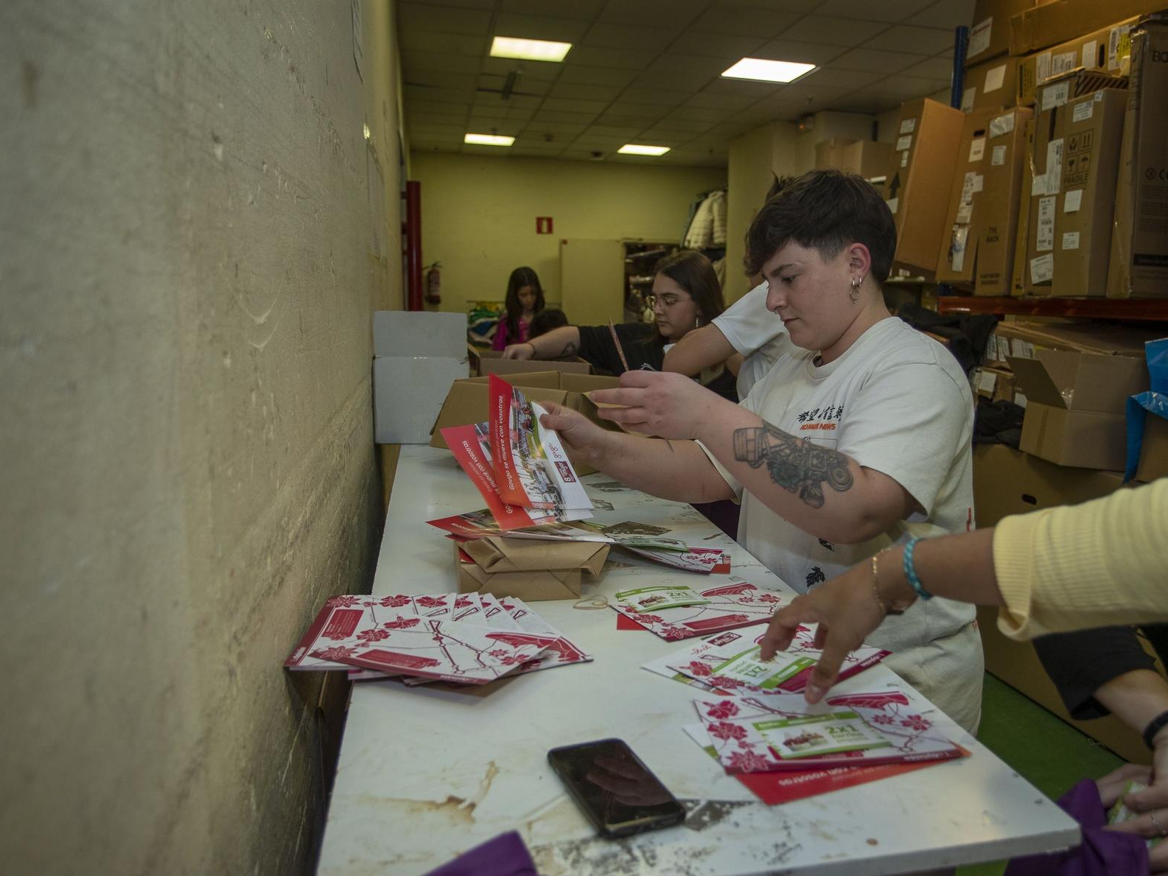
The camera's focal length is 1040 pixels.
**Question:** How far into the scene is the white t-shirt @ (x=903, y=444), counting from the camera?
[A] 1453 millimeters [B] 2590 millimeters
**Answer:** [A]

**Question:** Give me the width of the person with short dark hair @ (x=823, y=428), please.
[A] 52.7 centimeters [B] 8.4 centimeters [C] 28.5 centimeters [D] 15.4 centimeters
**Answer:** [A]

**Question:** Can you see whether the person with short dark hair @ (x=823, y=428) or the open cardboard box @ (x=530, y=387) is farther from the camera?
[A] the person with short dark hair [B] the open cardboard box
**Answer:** [B]

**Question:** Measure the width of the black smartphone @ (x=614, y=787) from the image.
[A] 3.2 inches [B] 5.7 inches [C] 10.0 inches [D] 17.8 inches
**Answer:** [A]

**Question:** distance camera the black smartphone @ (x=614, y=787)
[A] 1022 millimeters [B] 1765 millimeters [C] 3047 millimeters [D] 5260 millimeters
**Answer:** [A]

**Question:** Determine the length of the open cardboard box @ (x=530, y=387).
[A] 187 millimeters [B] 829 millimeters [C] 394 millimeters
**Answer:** [C]

